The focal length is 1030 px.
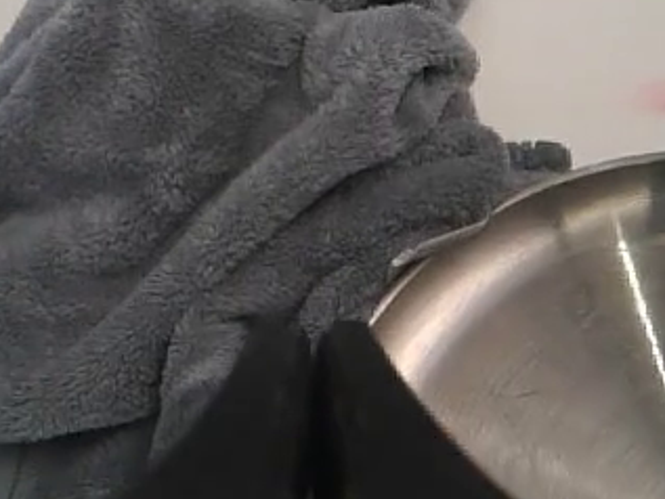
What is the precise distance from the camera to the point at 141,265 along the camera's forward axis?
38.3cm

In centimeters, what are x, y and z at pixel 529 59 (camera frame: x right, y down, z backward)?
(8.3, -8.0, -43.5)

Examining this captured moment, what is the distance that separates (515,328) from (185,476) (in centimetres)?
30.5

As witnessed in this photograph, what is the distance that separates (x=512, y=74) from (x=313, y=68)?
0.341 feet

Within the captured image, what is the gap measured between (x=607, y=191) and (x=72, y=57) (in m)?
0.199

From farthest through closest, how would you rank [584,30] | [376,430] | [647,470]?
[584,30]
[647,470]
[376,430]

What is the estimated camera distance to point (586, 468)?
0.348 metres

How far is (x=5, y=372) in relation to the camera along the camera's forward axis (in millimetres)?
385

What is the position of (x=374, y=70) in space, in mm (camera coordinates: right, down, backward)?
(14, -61, -351)

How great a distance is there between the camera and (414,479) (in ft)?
0.272

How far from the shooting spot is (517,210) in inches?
15.20

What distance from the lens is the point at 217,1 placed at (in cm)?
34.6

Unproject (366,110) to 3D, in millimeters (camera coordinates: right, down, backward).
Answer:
(11, -47, -347)

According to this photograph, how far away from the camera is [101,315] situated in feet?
1.253

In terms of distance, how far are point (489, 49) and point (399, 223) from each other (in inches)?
4.55

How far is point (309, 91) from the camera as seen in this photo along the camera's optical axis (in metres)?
0.371

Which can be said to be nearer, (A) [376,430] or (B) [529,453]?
(A) [376,430]

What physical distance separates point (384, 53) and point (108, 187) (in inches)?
4.42

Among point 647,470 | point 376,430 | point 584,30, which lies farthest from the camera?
point 584,30

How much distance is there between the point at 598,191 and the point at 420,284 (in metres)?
0.074

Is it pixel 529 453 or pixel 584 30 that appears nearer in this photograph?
pixel 529 453

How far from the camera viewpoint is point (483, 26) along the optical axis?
0.451 m

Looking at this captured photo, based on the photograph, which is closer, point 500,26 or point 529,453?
point 529,453
